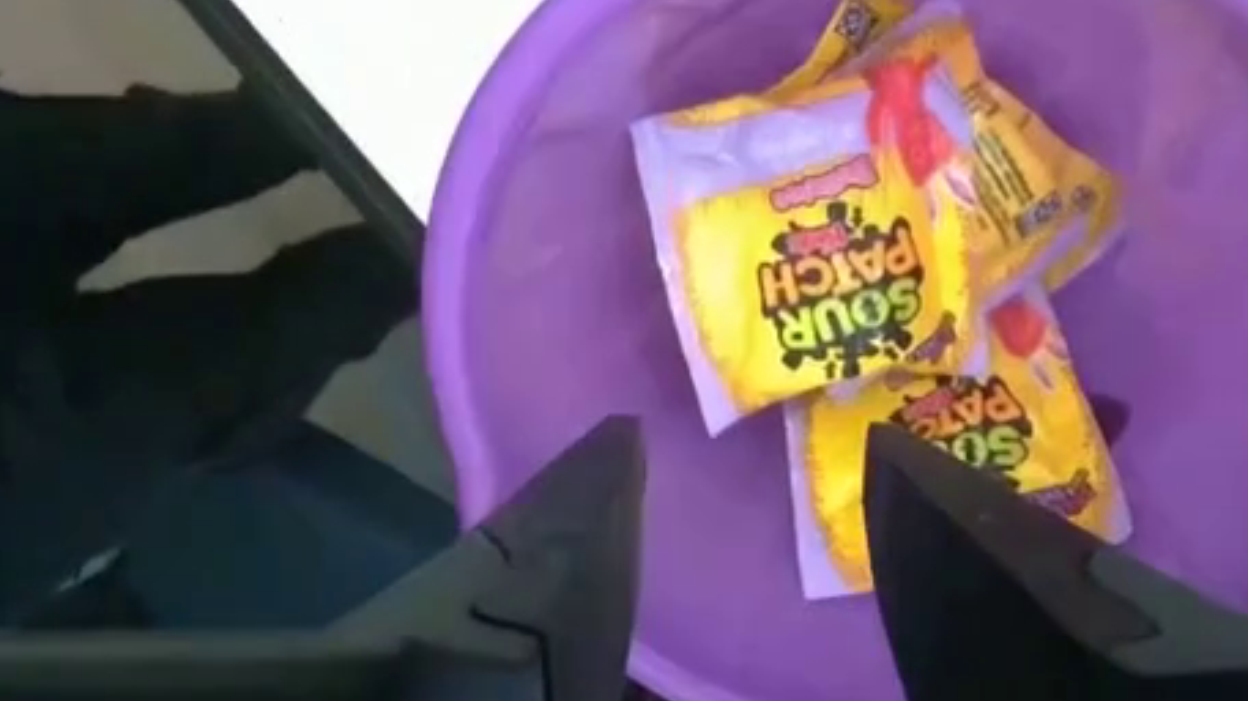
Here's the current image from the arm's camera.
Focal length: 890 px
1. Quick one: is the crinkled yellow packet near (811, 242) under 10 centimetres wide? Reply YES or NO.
YES
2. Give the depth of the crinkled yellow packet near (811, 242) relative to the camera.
19.5 centimetres
